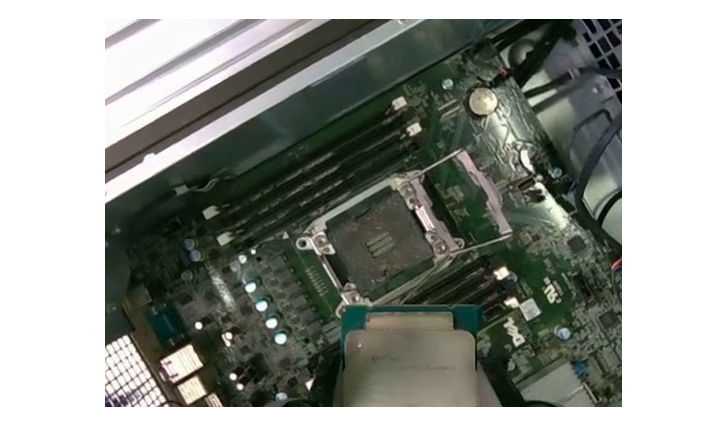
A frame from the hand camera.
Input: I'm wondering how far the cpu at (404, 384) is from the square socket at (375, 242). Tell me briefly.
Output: Straight line: 18.4 cm.
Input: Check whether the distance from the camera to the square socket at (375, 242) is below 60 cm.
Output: yes
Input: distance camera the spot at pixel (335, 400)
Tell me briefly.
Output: About 13.3 cm.
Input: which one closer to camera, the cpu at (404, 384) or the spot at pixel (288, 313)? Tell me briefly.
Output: The cpu at (404, 384), I think.
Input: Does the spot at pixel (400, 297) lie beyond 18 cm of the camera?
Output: yes
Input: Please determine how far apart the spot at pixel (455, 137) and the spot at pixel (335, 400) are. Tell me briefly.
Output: roughly 23.9 cm
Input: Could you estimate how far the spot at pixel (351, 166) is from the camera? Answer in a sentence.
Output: The camera is 33.4 cm from the spot at pixel (351, 166).
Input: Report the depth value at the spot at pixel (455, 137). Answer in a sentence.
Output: The camera is 33.5 cm from the spot at pixel (455, 137).
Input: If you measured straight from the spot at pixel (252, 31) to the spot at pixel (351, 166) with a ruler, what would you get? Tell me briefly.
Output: Roughly 13.1 cm.
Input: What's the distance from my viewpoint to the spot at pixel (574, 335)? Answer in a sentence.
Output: It's 33.7 cm away.
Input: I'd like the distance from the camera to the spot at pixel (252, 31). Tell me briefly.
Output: 35.5 cm from the camera.
